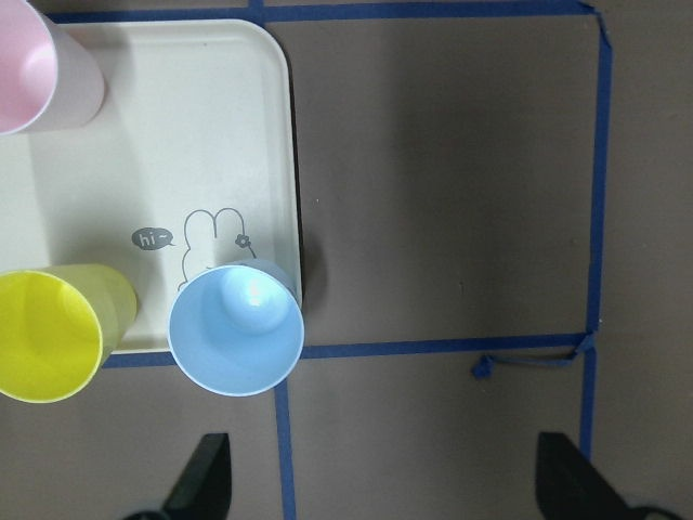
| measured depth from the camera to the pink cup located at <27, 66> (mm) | 324 |
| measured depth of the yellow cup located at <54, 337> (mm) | 332 |
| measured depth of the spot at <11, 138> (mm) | 339 |
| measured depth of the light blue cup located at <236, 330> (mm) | 359 |
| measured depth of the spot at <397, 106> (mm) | 350 |
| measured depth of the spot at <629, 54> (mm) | 351 |
